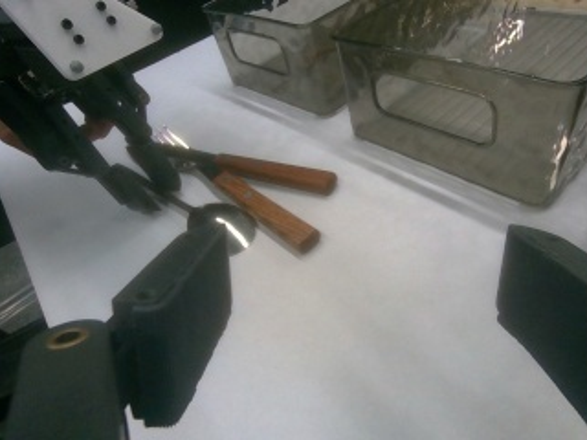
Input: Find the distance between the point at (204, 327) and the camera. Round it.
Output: 8 cm.
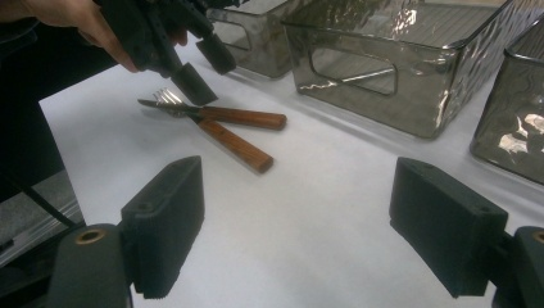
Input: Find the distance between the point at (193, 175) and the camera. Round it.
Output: 9 cm.
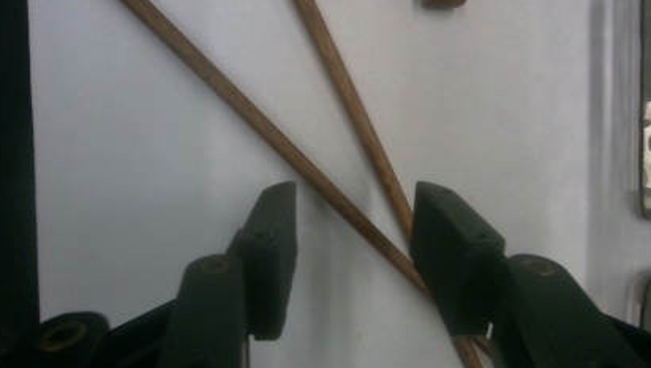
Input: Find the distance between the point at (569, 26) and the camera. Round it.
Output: 15 cm.
